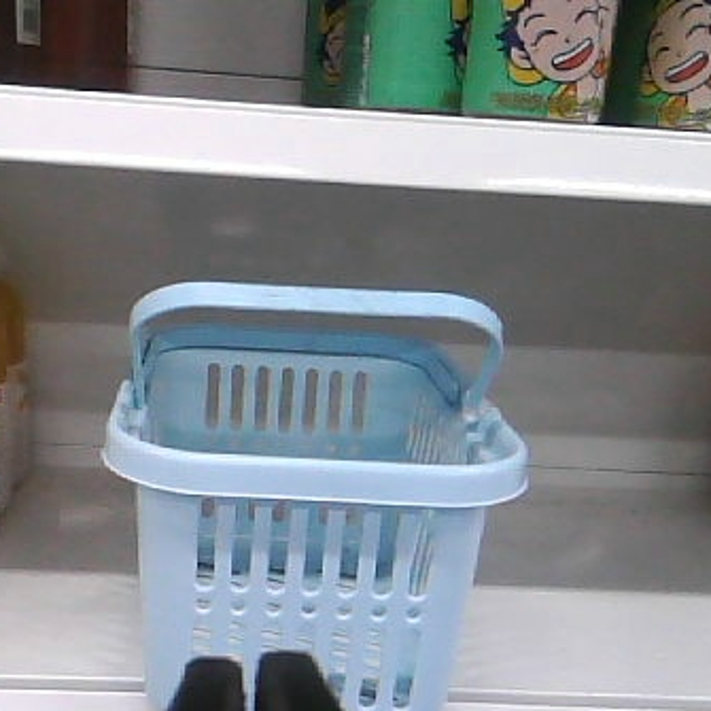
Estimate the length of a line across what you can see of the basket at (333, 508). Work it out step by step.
True size ≈ 15.6 cm
Edges: (136, 499), (482, 515)
Size in pixels = √((482 - 136)² + (515 - 499)²) = 346 px
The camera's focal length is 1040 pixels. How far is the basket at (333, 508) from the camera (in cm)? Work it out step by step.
Distance from the camera = focal length × true size / size in pixels = 1040 × 15.6 / 346 = 46.9 cm
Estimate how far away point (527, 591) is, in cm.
70.1
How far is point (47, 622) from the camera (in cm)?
61.6
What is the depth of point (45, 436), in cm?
86.1
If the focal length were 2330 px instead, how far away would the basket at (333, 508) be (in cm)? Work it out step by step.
Distance from the camera = focal length × true size / size in pixels = 2330 × 15.6 / 346 = 105.1 cm
